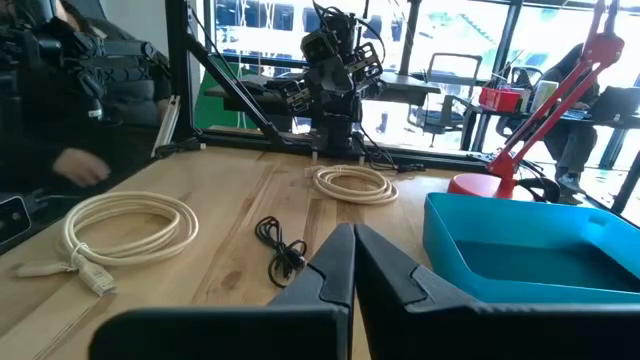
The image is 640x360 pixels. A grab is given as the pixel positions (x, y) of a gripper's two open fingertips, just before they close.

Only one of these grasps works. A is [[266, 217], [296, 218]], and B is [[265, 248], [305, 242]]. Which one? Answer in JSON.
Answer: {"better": "B", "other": "slips"}

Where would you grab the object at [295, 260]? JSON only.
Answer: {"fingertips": [[261, 254], [310, 242]]}

